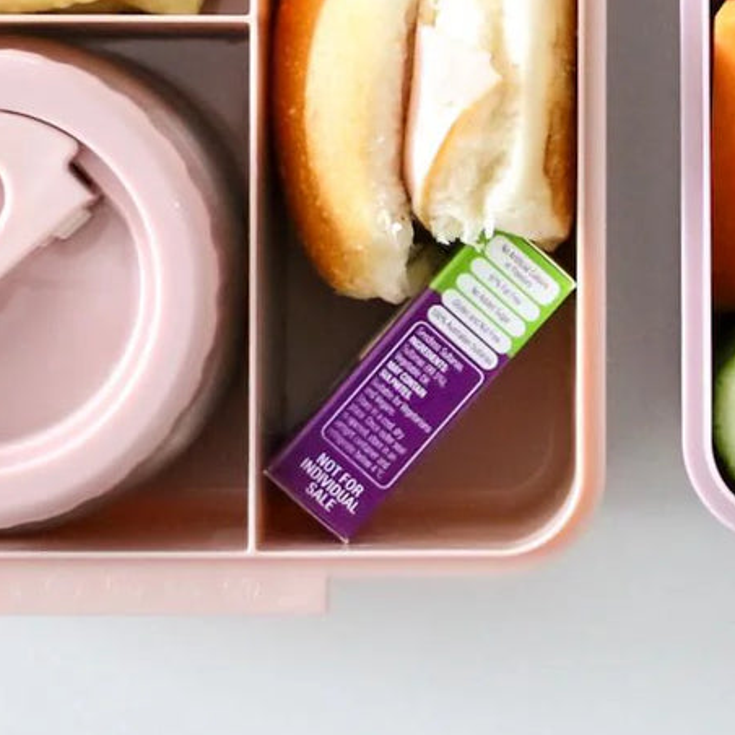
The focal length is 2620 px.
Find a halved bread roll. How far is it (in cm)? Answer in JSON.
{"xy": [426, 91], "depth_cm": 49.8}
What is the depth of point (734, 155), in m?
0.516
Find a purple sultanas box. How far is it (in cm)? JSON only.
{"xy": [418, 381], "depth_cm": 50.2}
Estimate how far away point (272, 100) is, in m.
0.518
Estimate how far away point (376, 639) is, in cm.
55.2
